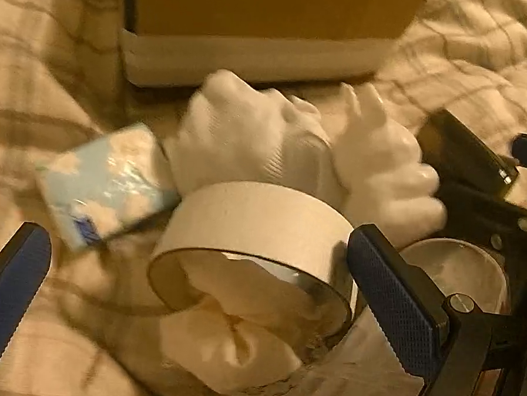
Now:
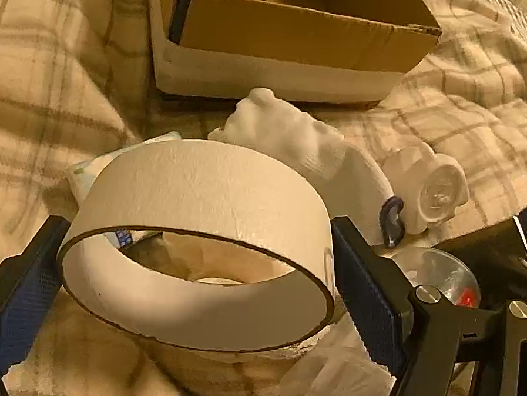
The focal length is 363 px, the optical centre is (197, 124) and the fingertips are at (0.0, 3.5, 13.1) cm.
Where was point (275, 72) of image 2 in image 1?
[251, 51]
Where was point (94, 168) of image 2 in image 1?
[58, 165]
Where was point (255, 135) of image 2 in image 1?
[218, 119]
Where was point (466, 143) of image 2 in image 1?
[471, 108]
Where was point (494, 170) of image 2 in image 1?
[504, 135]
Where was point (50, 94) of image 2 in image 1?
[15, 97]
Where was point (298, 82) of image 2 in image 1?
[278, 60]
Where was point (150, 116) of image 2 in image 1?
[125, 111]
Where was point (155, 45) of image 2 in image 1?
[122, 38]
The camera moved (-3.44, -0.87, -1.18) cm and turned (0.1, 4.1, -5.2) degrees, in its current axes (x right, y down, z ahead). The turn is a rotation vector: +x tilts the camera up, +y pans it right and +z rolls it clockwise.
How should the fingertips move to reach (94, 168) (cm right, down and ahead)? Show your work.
Match in image 1: (58, 165)
Lens distortion: too large to triangulate
Estimated depth ~ 19.0 cm
Right of the camera ~ -5.6 cm
Down from the camera ~ 2.4 cm
From the fingertips = (right, down, depth) - fingertips = (-5.6, 2.4, 19.0) - (0.0, 3.5, 13.1) = (-5.6, -1.1, 5.9) cm
If I closed now, would that point be between the fingertips? no
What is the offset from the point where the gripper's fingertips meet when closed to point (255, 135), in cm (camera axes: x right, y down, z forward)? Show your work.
Match in image 1: (218, 119)
Lens distortion: small
Corrected for the turn = (218, 119) rotated by (-0.1, -4.1, 5.2) degrees = (192, 120)
Disparity in x = 192 - 255 = -63 px
Pixels from centre = 192 - 197 = -5 px
Depth = (focal length * move right - pixels from centre * move ahead) / disparity = (363 * (-3.44) - (-5) * (-1.18)) / (-63) = (-1248.72 - 5.9) / (-63) = -1254.62 / (-63) = 19.9 cm
Right of the camera = (x - centre x) * depth / focal length = (255 - 197) * 19.9 / 363 = 3.2 cm
Down from the camera = (y - centre y) * depth / focal length = (135 - 124) * 19.9 / 363 = 0.6 cm
From the fingertips = (right, down, depth) - fingertips = (3.2, 0.6, 19.9) - (0.0, 3.5, 13.1) = (3.2, -2.9, 6.8) cm
If I closed now, would that point be between the fingertips? no
